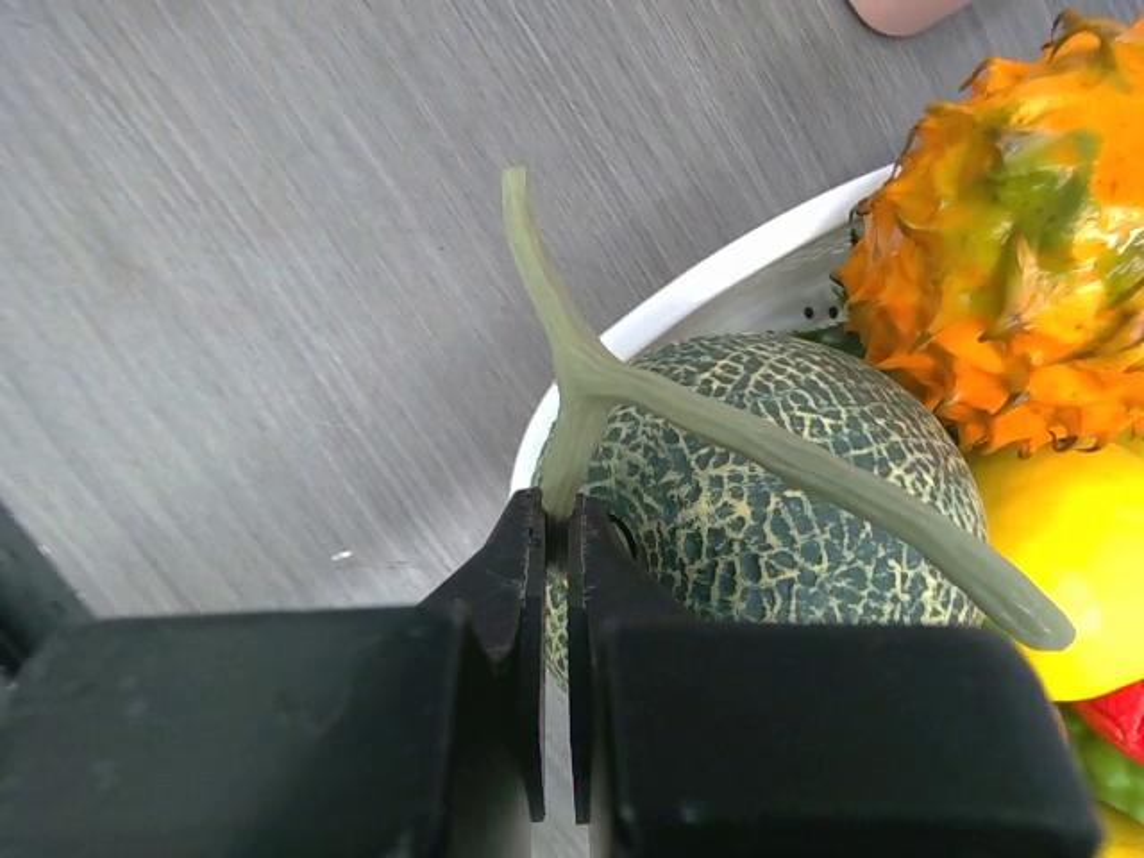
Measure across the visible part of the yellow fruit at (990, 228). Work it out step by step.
Physical size ≈ 8.9 cm
Edge pixels: (990, 59), (990, 451)
Size in pixels = 451 - 59 = 392 px
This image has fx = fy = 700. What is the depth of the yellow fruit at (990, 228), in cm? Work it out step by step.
Depth = focal length · physical size / size in pixels = 700 · 8.9 / 392 = 15.9 cm
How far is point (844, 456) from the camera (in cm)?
14.4
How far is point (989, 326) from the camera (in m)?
0.155
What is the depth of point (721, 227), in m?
0.309
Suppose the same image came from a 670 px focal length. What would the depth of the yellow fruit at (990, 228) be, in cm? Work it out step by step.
Depth = focal length · physical size / size in pixels = 670 · 8.9 / 392 = 15.2 cm
